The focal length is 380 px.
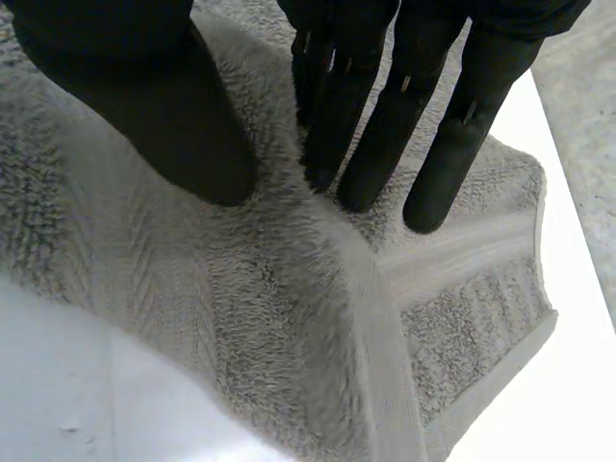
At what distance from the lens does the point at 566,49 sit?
49.0 cm

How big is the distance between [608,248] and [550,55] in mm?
265

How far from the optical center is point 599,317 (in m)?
0.422

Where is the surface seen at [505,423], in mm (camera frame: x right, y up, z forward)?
(119, -116, 223)

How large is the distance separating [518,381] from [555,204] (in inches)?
10.05

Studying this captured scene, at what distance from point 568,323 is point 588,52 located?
1.156ft

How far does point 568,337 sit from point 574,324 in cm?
2.8

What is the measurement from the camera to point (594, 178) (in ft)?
1.531

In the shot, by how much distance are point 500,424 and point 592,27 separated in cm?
50.6

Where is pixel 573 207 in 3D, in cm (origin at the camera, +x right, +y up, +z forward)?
(33.8, 2.6, 47.3)

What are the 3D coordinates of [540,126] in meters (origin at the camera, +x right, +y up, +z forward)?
(0.294, 0.126, 0.469)

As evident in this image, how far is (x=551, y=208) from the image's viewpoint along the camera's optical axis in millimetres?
408

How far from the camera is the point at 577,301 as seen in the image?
0.381 m

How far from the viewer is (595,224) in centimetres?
46.6

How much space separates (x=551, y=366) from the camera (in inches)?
11.50

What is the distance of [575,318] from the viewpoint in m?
0.362

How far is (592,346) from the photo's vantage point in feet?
1.237
